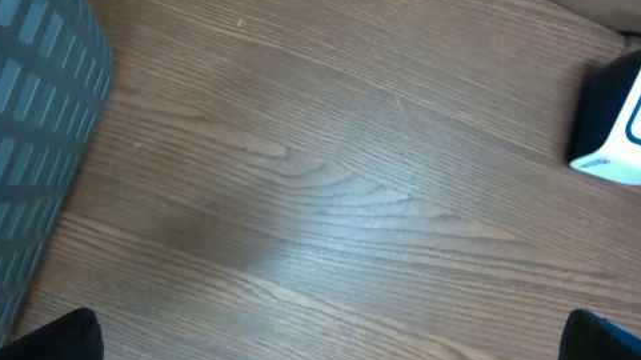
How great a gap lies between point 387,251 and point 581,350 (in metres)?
0.34

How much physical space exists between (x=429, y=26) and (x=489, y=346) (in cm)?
33.1

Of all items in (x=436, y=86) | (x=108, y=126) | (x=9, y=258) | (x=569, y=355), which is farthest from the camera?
(x=436, y=86)

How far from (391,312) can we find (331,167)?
0.502 ft

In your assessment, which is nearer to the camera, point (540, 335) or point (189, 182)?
point (189, 182)

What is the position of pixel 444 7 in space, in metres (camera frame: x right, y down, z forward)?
(0.128, -0.179, 0.446)

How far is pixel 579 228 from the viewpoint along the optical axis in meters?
0.45

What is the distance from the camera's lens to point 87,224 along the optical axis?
0.39 metres

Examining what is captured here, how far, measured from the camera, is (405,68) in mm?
436

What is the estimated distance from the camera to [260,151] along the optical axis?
41.1 cm

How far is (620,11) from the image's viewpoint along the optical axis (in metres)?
0.45

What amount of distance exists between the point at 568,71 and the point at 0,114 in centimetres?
50.2

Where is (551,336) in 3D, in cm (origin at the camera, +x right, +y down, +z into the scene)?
(4.8, 3.3, 8.9)

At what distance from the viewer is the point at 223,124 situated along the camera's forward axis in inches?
16.03

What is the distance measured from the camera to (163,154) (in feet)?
1.31

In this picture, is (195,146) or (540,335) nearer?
(195,146)

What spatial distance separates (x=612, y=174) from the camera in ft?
1.45

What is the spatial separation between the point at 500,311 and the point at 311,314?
194 millimetres

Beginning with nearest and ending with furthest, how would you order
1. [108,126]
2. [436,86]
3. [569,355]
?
[569,355], [108,126], [436,86]

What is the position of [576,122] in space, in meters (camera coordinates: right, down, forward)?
(0.275, -0.062, 0.460)

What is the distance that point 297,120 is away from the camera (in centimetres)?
41.8

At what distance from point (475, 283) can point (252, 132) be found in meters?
0.27
